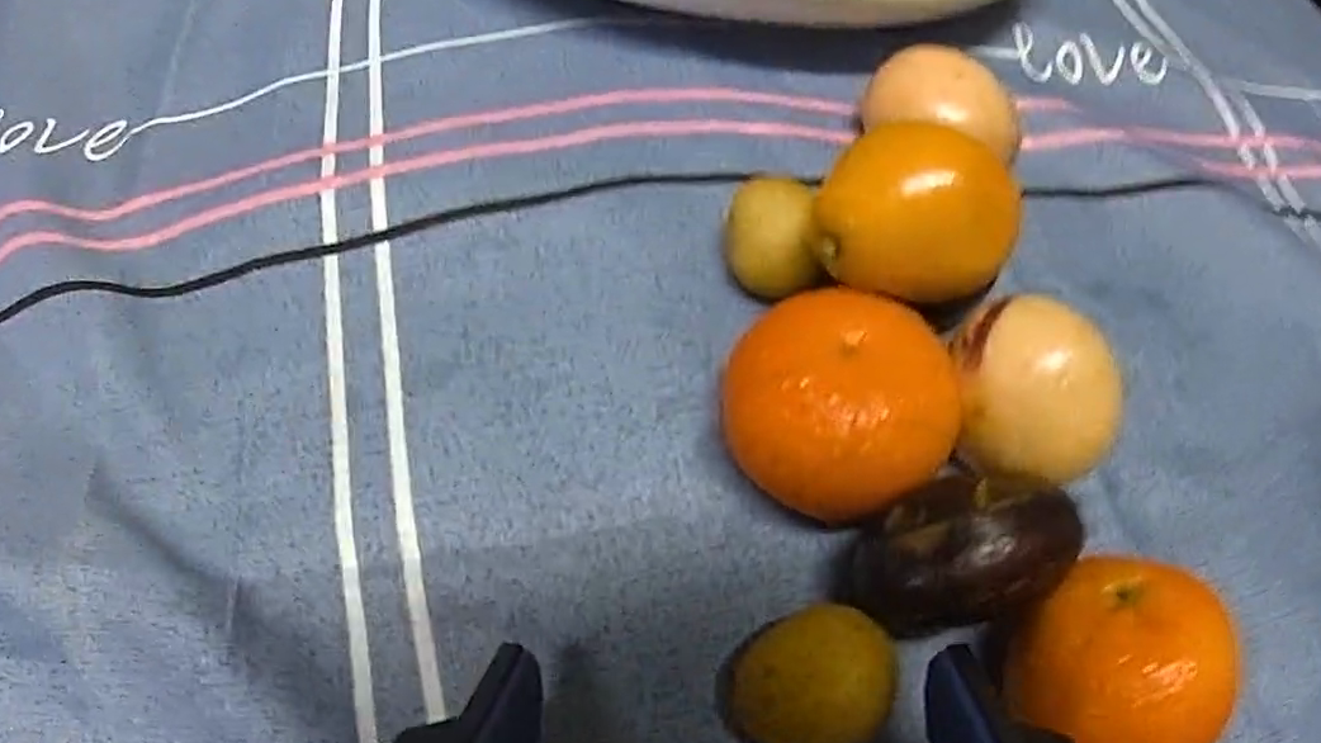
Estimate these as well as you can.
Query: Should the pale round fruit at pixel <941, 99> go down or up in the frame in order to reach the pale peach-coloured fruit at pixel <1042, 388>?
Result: Down.
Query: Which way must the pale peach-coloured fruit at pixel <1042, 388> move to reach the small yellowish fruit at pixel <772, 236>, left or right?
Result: Left.
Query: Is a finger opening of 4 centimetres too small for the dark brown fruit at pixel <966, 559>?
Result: Nope.
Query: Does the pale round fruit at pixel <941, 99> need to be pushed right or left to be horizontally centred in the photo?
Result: Left.
